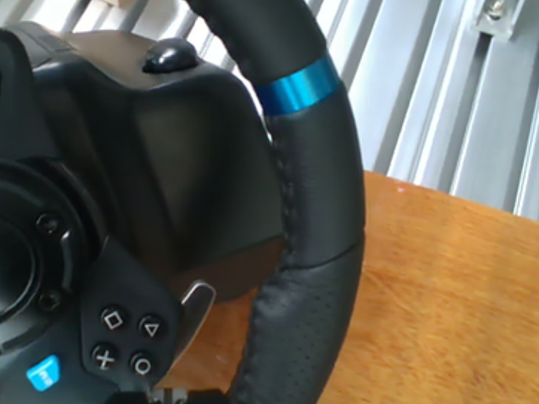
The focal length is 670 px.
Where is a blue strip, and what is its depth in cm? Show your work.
Position in the image: (288, 96)
Edges: (262, 105), (335, 74)
Size in pixels = sqrt((335 - 262)^2 + (105 - 74)^2) = 79 px
Physical size ≈ 2.3 cm
Depth = focal length * physical size / size in pixels = 670 * 2.3 / 79 = 19.5 cm
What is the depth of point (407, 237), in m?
0.407
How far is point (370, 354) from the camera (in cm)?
37.7
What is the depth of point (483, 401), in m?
0.365
